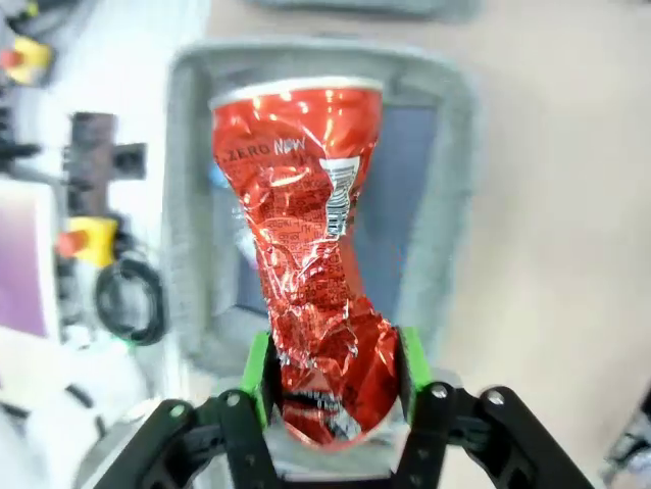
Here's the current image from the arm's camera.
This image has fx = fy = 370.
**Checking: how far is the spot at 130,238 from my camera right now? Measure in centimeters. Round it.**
Roughly 56 cm from the viewpoint.

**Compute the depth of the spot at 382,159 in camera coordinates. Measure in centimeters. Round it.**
31 cm from the camera.

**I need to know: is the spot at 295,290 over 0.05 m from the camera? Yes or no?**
yes

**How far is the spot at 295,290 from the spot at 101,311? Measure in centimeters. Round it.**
About 61 cm apart.

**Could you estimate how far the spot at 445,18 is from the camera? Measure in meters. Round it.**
Estimated at 0.27 m.

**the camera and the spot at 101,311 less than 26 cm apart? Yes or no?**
no

